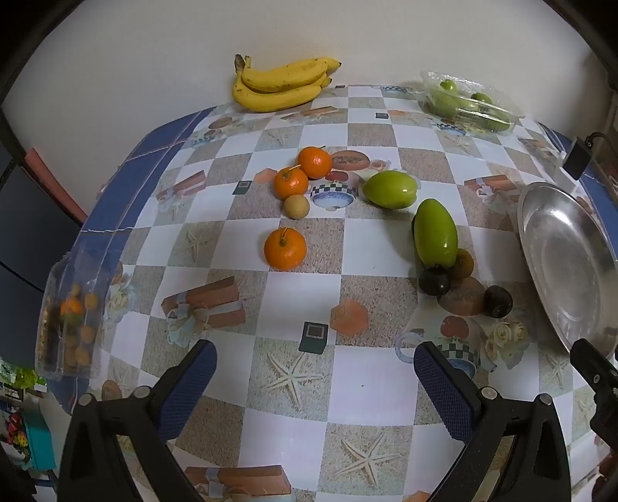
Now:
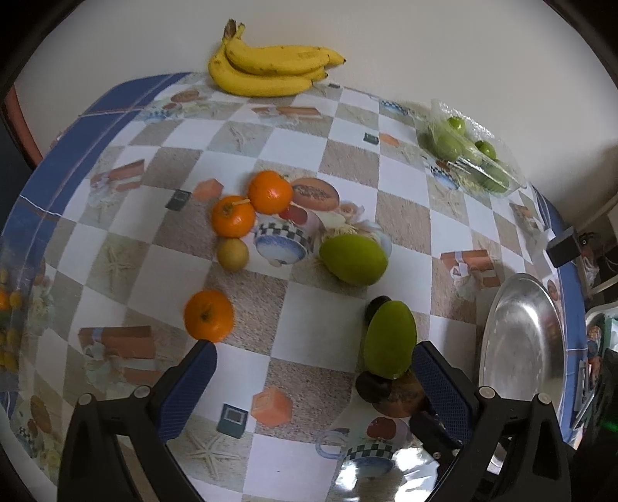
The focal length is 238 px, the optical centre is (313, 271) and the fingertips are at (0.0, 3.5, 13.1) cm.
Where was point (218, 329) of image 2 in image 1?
[293, 253]
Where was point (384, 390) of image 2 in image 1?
[443, 281]
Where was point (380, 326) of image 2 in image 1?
[422, 218]
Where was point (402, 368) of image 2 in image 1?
[450, 251]
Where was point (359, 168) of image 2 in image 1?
[378, 136]
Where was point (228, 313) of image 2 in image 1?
[301, 240]
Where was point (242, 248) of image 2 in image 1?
[303, 199]
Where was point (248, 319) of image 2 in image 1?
[318, 250]
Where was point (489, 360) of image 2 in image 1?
[537, 262]
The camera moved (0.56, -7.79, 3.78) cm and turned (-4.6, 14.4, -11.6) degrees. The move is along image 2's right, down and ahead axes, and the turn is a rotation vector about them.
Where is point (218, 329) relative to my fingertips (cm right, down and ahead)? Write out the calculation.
In image 1: (293, 253)
Lens distortion: small
With the camera's turn undone = (293, 253) rotated by (4.6, -14.4, 11.6) degrees = (236, 222)
Shift in y = 222 − 329 = -107 px
Pixels from centre = 222 − 271 = -49 px
Depth = (focal length × move down − pixels from centre × move ahead) ÷ shift = (238 × (-7.79) − (-49) × 3.78) ÷ (-107) = (-1854.02 − (-185.22)) ÷ (-107) = -1668.8 ÷ (-107) = 15.6 cm
Right of the camera ≈ -6.7 cm
Down from the camera ≈ 4.1 cm
Offset = (right, down, depth) − fingertips = (-6.7, 4.1, 15.6) − (0.0, 3.5, 13.1) = (-6.7, 0.6, 2.5) cm
Would the fingertips close on that exact spot? no
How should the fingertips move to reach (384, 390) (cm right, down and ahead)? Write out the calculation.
In image 1: (443, 281)
Lens distortion: too large to triangulate
Depth by eye ≈ 15.2 cm
Right of the camera ≈ 5.2 cm
Down from the camera ≈ 8.7 cm
Offset = (right, down, depth) − fingertips = (5.2, 8.7, 15.2) − (0.0, 3.5, 13.1) = (5.2, 5.2, 2.1) cm
Would the fingertips close on that exact spot? no
